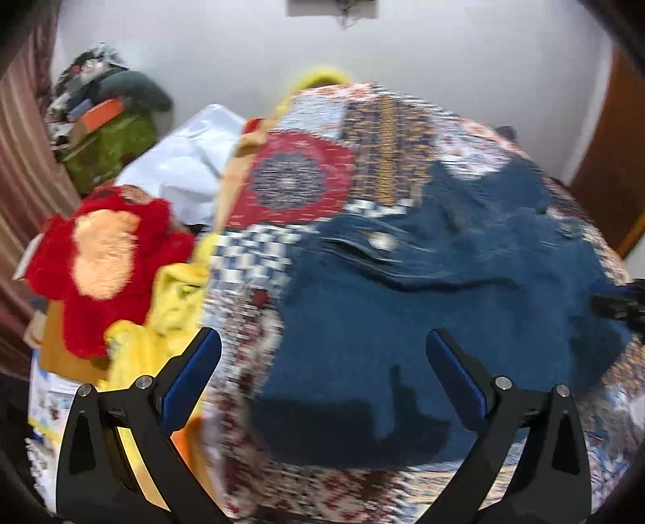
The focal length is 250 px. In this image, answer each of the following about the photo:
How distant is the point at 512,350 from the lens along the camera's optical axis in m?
0.155

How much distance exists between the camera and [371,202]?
11.58 inches

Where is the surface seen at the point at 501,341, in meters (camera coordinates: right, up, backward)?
(0.150, -0.069, -0.161)

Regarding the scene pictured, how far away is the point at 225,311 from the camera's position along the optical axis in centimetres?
20.5

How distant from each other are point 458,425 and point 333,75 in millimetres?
1351

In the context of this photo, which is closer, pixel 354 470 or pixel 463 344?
pixel 354 470

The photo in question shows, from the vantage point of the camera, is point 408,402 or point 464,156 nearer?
point 408,402

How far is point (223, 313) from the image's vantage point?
205mm

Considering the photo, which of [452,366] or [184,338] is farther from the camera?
[184,338]

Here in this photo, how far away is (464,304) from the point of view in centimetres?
18.6

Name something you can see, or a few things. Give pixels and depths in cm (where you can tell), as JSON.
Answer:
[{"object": "red plush toy", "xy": [105, 250]}, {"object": "blue denim jacket", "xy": [443, 290], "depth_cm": 20.0}, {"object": "patchwork quilt", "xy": [298, 181], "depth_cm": 35.8}, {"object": "white sheet", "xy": [189, 161], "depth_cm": 51.2}]

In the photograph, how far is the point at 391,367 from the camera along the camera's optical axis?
0.169m

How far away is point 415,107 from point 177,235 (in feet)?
1.789

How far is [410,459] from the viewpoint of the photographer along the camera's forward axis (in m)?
0.130

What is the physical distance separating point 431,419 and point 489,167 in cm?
46.4

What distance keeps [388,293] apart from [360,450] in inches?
5.13

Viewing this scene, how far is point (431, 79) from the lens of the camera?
3.213ft

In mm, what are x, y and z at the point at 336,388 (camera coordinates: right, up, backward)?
(10, -93, -162)
